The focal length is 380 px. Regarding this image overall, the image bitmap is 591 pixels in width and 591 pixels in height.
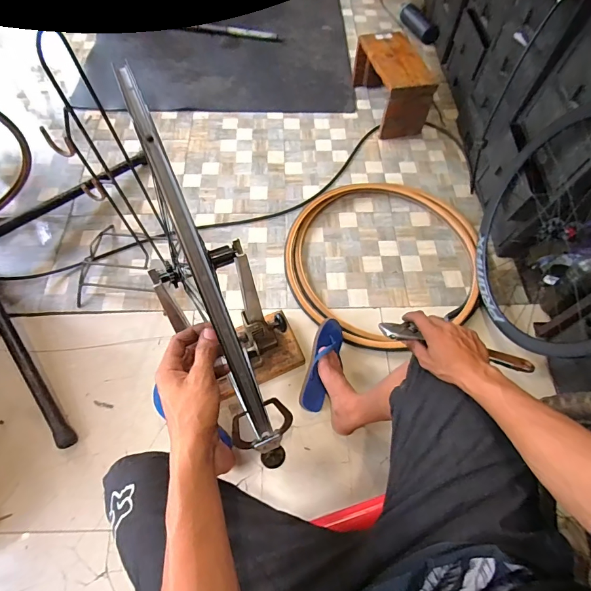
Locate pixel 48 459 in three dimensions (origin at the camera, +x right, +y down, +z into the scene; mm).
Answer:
(-658, 438, 1004)

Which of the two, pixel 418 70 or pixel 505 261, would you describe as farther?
pixel 418 70

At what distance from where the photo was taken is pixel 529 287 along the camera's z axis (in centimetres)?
129.4

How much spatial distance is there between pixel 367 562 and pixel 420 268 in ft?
3.288

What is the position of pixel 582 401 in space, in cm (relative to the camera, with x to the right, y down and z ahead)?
(52.1, 19.2, 68.3)

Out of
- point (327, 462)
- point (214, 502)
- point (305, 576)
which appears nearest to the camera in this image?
point (214, 502)

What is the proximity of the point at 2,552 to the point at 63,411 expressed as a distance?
32.8 centimetres

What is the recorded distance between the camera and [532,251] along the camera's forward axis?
1.229 metres

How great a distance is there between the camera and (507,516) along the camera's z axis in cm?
46.5

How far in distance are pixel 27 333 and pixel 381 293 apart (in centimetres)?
111.5

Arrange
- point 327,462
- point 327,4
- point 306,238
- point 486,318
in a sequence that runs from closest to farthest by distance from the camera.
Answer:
1. point 327,462
2. point 486,318
3. point 306,238
4. point 327,4

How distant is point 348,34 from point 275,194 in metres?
1.118

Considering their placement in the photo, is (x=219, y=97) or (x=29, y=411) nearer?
(x=29, y=411)

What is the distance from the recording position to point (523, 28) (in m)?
1.173

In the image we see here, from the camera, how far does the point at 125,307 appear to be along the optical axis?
1.204 metres

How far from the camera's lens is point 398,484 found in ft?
1.814

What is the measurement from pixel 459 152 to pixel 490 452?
1390mm

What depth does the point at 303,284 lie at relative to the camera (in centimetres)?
124.8

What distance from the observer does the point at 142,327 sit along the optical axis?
1.112m

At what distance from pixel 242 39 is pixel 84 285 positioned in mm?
1468

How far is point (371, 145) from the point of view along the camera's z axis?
156.1cm

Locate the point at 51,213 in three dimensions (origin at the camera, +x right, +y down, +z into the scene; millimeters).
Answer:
(-895, -299, 1379)

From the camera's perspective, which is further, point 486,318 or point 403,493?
point 486,318
